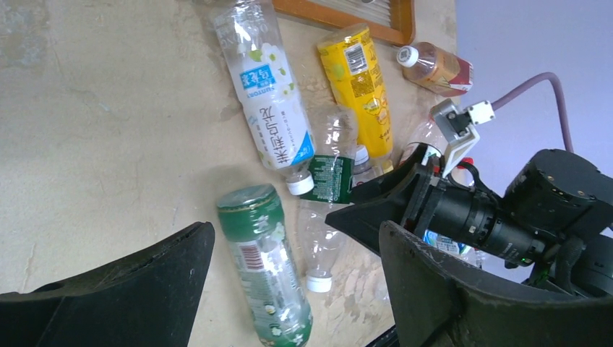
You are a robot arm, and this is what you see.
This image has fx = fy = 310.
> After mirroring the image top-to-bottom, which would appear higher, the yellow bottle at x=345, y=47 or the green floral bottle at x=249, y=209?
The green floral bottle
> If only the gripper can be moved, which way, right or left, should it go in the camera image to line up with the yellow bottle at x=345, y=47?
Right
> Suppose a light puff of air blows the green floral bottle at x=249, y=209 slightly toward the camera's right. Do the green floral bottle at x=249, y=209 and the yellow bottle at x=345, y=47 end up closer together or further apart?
Closer together
